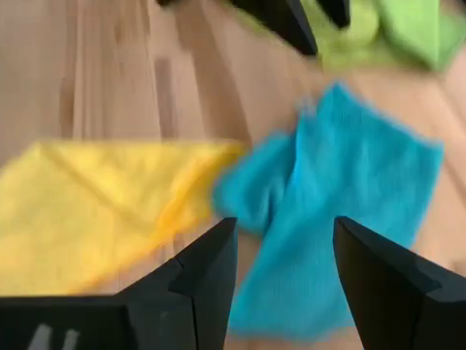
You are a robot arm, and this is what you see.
1. Are my finger tips less than 3 inches off from the teal towel at [351, 168]?
No.
2. Which side of the fingers is the yellow towel at [85, 203] on, and how far over?
Left by 6.5 inches.
3. Quick check: fingertips to the yellow towel at [85, 203], along the approach axis, how far?
6.2 inches.
